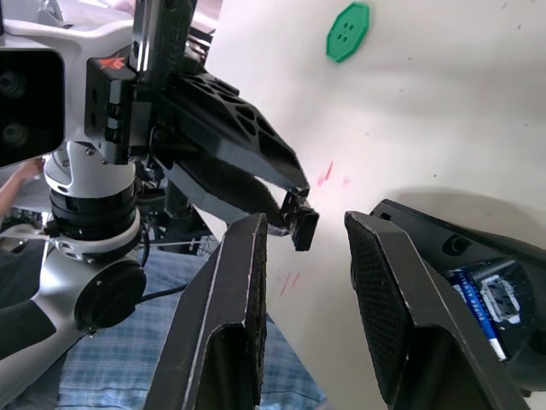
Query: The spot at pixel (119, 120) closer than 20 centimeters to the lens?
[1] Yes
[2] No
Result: [1] Yes
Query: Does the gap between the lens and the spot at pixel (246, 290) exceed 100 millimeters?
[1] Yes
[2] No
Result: [2] No
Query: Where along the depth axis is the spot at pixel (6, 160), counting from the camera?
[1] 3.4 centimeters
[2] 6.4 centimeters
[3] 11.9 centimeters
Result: [3] 11.9 centimeters
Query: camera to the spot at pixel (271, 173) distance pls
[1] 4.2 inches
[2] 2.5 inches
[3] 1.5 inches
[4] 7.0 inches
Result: [1] 4.2 inches
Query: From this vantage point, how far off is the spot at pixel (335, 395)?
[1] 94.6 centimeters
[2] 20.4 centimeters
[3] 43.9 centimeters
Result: [2] 20.4 centimeters
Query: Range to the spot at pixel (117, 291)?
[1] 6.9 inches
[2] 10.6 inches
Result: [2] 10.6 inches
